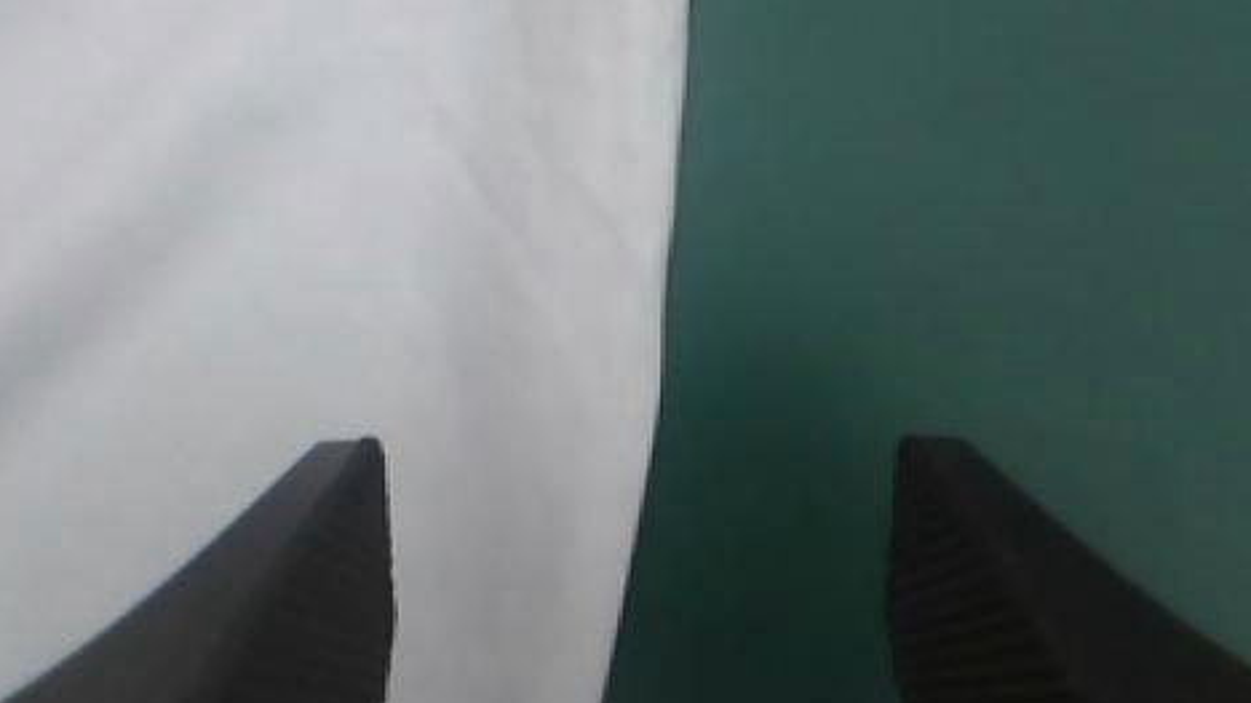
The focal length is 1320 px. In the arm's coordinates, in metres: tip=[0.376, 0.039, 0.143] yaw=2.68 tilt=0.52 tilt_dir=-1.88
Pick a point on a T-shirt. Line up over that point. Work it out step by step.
T-shirt: pixel (217, 89)
Going straight down, the gripper lands at: (658, 485)
Error right in the image ≈ -0.066 m
Error up in the image ≈ 0.056 m
Image right, in the arm's axes = (cos(yaw), sin(yaw)) = (cos(2.68), sin(2.68)) = (-0.895, 0.445)
Image up, in the arm's axes = (-sin(yaw), cos(yaw)) = (-0.445, -0.895)
Move = error right × image right + error up × image up = -0.066 × (-0.895, 0.445) + 0.056 × (-0.445, -0.895) = (0.034, -0.079) m
Goal = tip + move = (0.376, 0.039) + (0.034, -0.079) = (0.410, -0.040) m
Distance to move = √(0.034² + (-0.079)²) = 0.086 m
Lined up already (within 0.02 m)? 0.086 ≥ 0.02, so no
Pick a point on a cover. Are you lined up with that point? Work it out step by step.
Cover: pixel (298, 143)
Going straight down, the gripper lands at: (658, 485)
Error right in the image ≈ -0.053 m
Error up in the image ≈ 0.048 m
Image right, in the arm's axes = (cos(yaw), sin(yaw)) = (cos(2.68), sin(2.68)) = (-0.895, 0.445)
Image up, in the arm's axes = (-sin(yaw), cos(yaw)) = (-0.445, -0.895)
Move = error right × image right + error up × image up = -0.053 × (-0.895, 0.445) + 0.048 × (-0.445, -0.895) = (0.026, -0.067) m
Goal = tip + move = (0.376, 0.039) + (0.026, -0.067) = (0.402, -0.028) m
Distance to move = √(0.026² + (-0.067)²) = 0.072 m
Lined up (within 0.02 m)? 0.072 ≥ 0.02, so no
